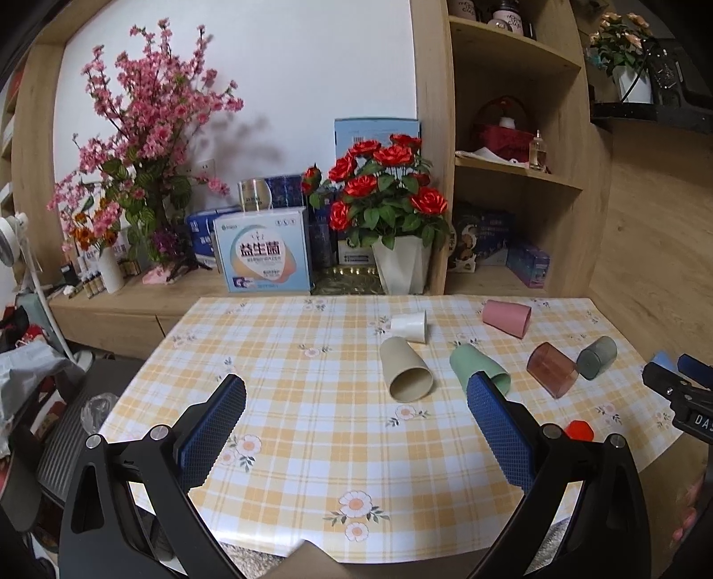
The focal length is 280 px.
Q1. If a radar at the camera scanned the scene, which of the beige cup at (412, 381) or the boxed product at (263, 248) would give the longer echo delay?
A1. the boxed product

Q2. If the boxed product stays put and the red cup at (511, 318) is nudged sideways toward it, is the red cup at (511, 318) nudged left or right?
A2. left

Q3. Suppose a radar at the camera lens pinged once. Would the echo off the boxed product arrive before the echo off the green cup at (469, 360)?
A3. no

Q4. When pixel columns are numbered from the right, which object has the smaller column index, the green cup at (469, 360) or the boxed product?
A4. the green cup

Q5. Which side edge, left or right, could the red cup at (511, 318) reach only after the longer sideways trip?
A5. left

